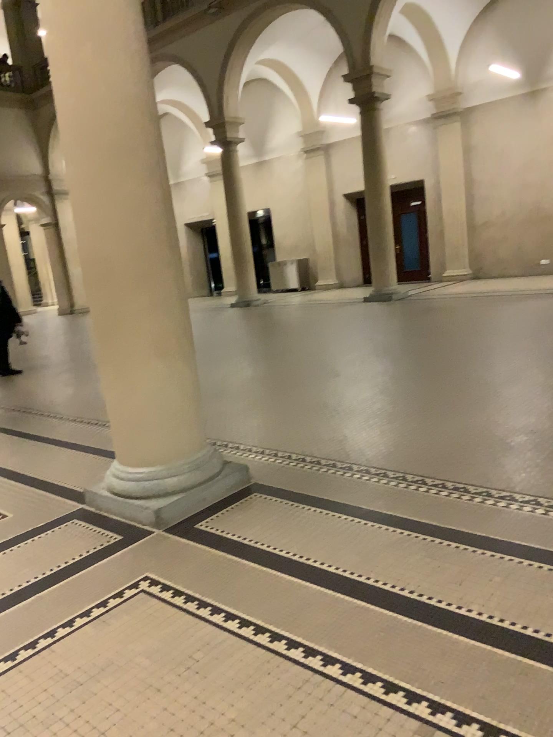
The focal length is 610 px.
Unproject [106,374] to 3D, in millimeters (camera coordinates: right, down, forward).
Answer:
(-927, 76, 3371)

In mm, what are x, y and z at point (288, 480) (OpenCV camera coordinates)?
(78, 736, 3746)

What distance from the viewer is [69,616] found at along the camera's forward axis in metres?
2.51

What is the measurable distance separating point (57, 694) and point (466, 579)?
5.14 ft

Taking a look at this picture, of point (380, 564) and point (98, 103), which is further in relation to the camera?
point (98, 103)

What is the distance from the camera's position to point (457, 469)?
3.60m

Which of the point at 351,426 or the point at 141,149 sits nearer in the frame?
the point at 141,149

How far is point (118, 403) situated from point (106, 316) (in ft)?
1.60

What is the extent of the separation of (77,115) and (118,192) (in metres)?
0.43

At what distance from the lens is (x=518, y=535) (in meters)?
2.74

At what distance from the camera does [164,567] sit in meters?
2.82

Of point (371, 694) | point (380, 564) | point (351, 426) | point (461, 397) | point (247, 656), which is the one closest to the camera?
point (371, 694)

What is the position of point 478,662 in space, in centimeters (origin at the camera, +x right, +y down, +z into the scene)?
(65, 97, 197)

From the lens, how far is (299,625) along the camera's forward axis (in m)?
2.29

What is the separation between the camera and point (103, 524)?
11.0 ft

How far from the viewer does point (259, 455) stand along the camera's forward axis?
4.23m

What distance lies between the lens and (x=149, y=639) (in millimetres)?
2301

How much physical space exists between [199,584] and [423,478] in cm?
151

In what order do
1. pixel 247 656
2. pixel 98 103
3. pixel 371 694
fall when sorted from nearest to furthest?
1. pixel 371 694
2. pixel 247 656
3. pixel 98 103

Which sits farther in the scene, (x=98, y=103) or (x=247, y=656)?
(x=98, y=103)

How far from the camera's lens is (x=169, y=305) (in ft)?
11.0

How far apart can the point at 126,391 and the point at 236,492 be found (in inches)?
34.9

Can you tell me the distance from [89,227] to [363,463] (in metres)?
2.13
